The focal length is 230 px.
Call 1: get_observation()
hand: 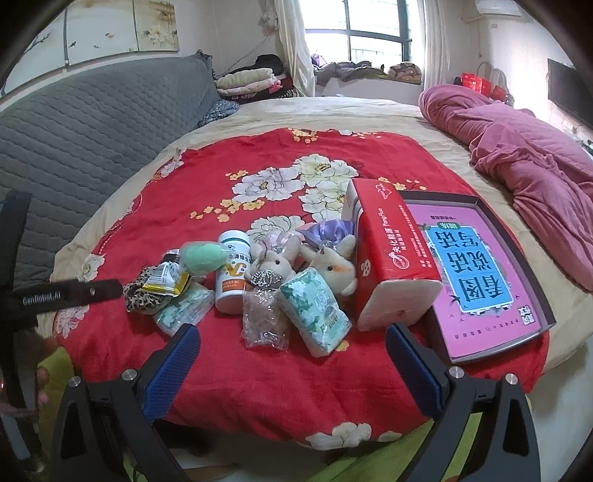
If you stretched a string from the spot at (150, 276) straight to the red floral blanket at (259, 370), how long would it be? 167 millimetres.
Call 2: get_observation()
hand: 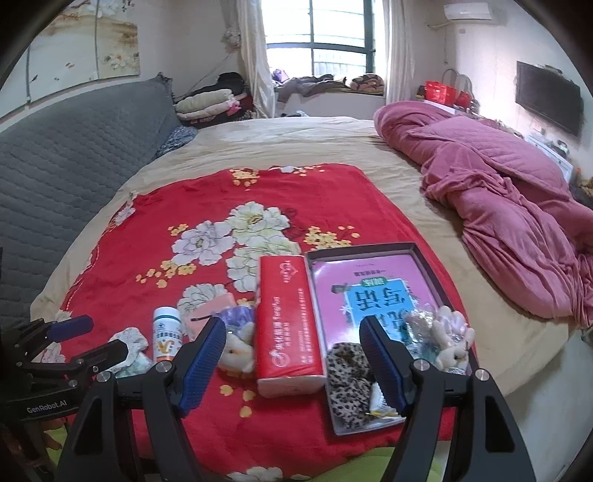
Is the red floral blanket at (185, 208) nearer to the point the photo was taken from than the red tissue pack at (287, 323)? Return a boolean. False
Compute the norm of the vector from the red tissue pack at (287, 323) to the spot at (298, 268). 86 millimetres.
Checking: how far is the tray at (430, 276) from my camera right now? 362 millimetres.
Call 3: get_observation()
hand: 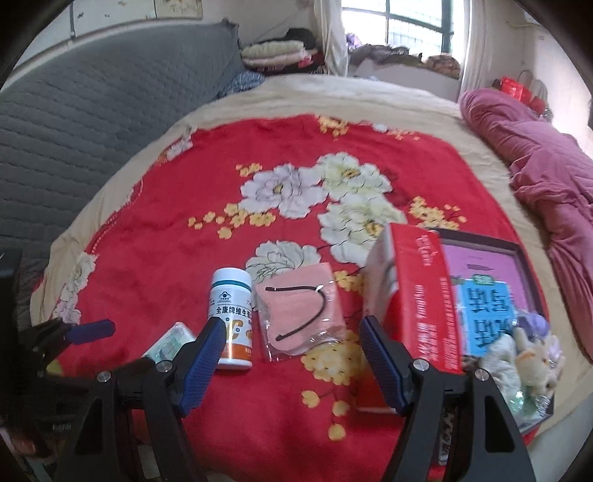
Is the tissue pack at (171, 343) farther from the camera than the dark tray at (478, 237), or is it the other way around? The dark tray.
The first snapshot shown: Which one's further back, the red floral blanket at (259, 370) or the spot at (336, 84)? The spot at (336, 84).
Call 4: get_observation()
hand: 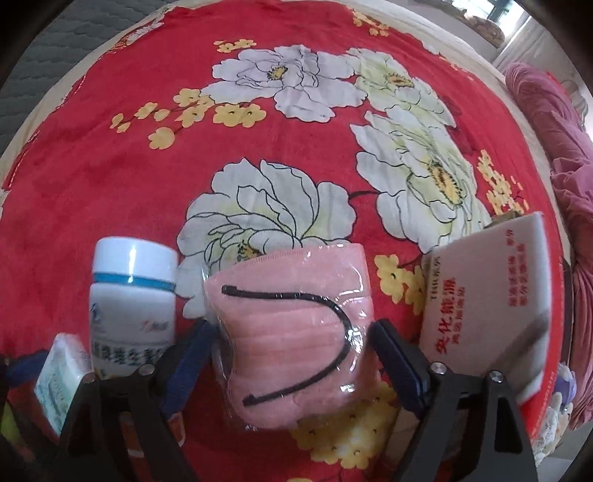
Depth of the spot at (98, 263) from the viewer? 74 millimetres.
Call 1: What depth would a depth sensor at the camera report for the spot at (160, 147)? 866 millimetres.
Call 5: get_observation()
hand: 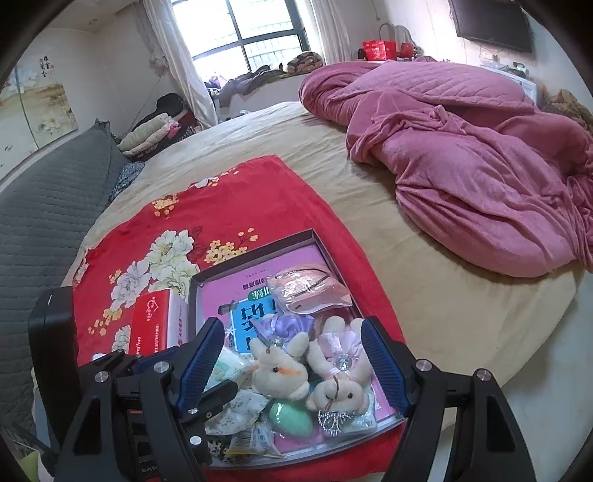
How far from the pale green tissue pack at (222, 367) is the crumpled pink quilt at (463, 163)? 415 millimetres.
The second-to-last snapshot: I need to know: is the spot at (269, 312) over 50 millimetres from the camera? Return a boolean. True
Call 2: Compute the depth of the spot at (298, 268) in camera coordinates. 310 millimetres.
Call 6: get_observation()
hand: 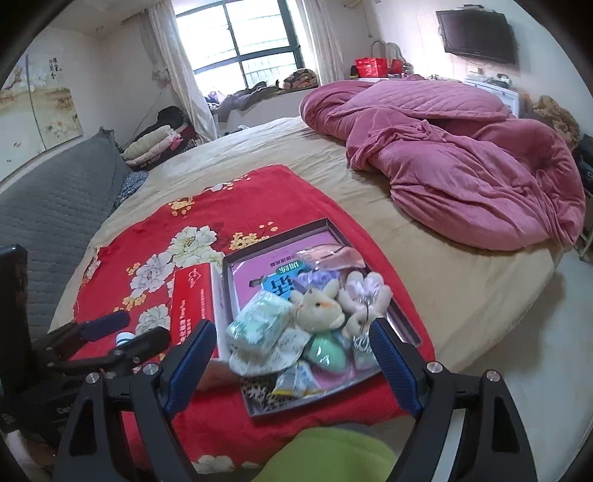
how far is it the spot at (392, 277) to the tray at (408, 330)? 100 millimetres.
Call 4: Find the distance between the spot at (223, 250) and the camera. 117 millimetres.
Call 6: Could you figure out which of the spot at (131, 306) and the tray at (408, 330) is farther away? The spot at (131, 306).
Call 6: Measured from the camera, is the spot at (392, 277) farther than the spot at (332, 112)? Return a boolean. False
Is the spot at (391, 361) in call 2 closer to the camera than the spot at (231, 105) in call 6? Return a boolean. True
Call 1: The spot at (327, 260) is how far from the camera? 234 millimetres.
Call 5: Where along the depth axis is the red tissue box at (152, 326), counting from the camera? 243 millimetres.
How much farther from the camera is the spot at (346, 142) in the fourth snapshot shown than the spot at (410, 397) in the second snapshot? 82 millimetres.
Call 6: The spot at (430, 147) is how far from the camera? 381 millimetres.
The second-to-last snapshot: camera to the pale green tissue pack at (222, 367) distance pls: 186 millimetres.
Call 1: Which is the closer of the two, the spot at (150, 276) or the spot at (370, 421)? The spot at (370, 421).
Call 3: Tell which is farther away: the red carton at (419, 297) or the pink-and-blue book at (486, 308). The pink-and-blue book.
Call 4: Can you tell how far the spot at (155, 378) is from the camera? 61 millimetres.
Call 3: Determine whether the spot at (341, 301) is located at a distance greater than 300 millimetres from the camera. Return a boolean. False
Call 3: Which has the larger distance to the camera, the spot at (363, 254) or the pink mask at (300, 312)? The spot at (363, 254).
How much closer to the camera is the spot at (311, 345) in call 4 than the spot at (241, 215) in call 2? 456 millimetres.
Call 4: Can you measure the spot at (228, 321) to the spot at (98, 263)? 68 millimetres.
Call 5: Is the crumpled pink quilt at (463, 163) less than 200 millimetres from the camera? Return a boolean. False
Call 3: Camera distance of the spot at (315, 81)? 1097 millimetres.
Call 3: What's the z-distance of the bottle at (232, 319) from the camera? 215 millimetres.
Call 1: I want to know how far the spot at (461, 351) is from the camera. 186 millimetres.
